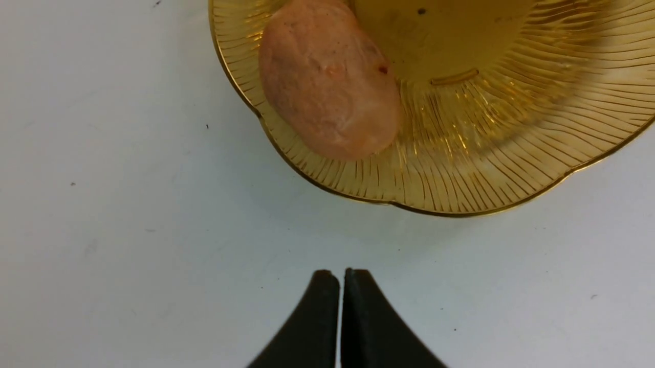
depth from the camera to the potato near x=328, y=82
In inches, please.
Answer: 8.7
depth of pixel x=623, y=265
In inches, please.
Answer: 11.0
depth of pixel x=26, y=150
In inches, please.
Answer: 13.4
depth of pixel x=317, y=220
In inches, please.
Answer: 12.1
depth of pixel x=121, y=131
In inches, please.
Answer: 12.7
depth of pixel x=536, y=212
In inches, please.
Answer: 11.1
